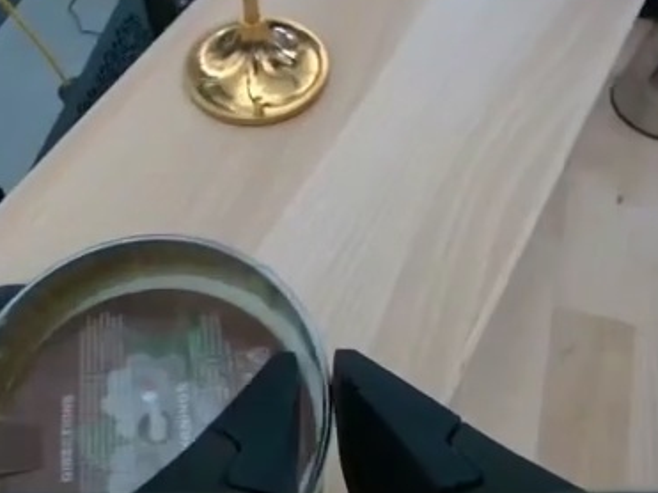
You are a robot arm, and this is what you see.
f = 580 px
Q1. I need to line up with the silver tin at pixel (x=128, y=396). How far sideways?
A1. Left: 40 mm.

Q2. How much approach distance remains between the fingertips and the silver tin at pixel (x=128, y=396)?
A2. 18 mm.

